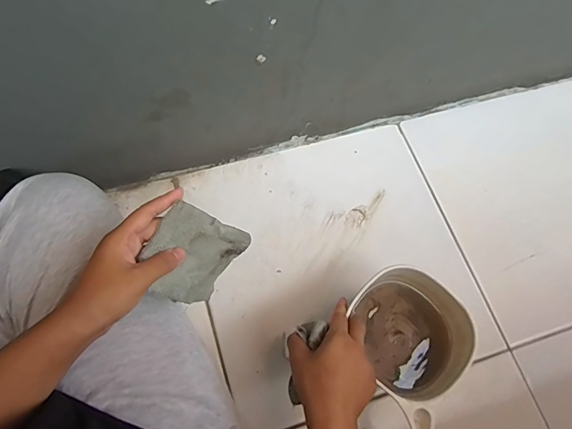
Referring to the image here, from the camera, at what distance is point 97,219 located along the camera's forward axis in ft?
1.402

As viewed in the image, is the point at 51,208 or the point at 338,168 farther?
the point at 338,168

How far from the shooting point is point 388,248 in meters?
0.655

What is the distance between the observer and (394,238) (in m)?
0.663

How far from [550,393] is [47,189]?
71.1 cm

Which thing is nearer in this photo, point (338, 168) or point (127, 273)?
point (127, 273)

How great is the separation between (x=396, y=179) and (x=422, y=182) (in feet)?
0.141

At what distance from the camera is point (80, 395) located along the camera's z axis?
38.5cm

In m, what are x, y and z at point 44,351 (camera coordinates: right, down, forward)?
(-0.186, 0.105, 0.306)

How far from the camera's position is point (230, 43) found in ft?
1.422

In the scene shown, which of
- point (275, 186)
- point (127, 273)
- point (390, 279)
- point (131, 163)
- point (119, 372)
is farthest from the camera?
point (275, 186)

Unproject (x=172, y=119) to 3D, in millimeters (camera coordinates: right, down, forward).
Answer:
(-148, -124, 522)

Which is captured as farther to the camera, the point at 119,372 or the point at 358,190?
the point at 358,190

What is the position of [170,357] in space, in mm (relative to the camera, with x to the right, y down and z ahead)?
(-119, 147, 418)

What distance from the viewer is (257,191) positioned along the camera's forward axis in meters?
0.661

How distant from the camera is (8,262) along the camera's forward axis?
1.326ft

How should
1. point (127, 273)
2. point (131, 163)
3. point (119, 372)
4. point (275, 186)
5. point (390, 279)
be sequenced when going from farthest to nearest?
point (275, 186) → point (131, 163) → point (390, 279) → point (119, 372) → point (127, 273)

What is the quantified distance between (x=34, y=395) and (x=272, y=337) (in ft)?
1.106

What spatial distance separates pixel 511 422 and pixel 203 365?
439mm

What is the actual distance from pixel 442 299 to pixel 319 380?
20.4cm

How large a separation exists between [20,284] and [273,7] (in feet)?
1.247

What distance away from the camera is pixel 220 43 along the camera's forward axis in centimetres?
42.7

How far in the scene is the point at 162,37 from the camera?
393 millimetres
